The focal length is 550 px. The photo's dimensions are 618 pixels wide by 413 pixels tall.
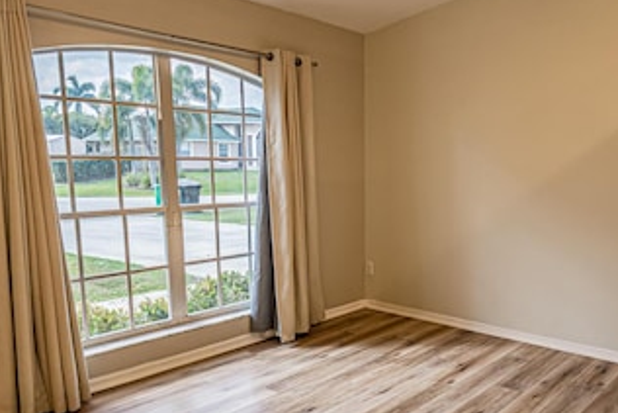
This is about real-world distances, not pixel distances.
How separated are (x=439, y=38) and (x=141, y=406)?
3318mm

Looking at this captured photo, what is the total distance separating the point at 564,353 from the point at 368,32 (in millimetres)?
3080

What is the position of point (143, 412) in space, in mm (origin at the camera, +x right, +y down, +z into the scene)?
(-866, 1125, 3099)

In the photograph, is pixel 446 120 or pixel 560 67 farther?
pixel 446 120

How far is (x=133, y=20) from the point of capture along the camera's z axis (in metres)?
3.47

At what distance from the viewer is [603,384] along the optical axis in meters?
3.02

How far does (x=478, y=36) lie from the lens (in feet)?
13.3

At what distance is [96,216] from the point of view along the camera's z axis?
3477 millimetres

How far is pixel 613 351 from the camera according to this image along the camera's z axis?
11.1 feet

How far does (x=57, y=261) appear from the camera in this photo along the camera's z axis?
3.08 m

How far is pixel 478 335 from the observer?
407 cm

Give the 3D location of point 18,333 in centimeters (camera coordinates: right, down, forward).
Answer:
(-140, 65, 298)

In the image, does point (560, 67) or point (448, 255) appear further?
point (448, 255)

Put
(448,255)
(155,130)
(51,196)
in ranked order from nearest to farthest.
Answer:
(51,196)
(155,130)
(448,255)

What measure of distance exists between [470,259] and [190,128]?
7.47ft

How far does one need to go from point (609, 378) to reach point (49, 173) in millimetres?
3389

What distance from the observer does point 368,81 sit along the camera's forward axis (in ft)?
15.9

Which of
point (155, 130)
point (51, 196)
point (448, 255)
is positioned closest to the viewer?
point (51, 196)

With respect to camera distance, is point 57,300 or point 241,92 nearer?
point 57,300

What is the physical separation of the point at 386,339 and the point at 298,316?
27.7 inches

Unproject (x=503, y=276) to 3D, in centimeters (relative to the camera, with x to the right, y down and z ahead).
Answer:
(151, 54, 398)

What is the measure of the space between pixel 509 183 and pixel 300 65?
70.2 inches

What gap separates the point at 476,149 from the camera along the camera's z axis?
412 cm
